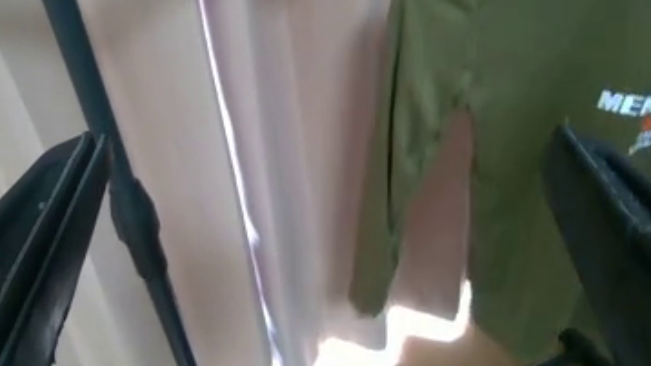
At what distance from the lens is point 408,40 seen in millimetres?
589

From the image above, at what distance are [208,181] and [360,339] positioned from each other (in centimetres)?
58.0

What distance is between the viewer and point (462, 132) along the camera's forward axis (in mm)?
692

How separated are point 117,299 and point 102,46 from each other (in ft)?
1.239

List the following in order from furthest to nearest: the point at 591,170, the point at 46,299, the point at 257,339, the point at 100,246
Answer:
the point at 257,339 → the point at 100,246 → the point at 591,170 → the point at 46,299

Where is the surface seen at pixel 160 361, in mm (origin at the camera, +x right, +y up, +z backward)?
(-277, -299, -979)

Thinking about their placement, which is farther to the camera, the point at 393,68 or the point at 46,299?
the point at 393,68

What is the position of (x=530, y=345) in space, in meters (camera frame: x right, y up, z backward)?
(0.261, -0.208, -0.788)

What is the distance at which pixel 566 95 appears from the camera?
22.29 inches

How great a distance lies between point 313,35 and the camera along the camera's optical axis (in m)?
0.729

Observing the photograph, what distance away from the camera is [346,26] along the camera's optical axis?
0.730 metres

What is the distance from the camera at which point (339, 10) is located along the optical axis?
71.4cm

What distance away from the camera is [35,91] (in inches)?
23.61

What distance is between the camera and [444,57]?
0.600m

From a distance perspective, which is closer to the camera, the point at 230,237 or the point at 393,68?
the point at 393,68

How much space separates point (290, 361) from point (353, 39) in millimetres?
653

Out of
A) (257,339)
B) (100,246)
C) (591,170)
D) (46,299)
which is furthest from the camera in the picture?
(257,339)

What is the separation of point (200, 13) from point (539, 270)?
1.580 ft

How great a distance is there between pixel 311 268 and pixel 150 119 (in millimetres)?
407

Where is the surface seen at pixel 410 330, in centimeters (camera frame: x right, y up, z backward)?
(17.4, -30.9, -126.8)

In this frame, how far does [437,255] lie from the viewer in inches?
44.24

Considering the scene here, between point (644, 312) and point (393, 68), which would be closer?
point (644, 312)

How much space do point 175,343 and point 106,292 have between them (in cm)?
29.6
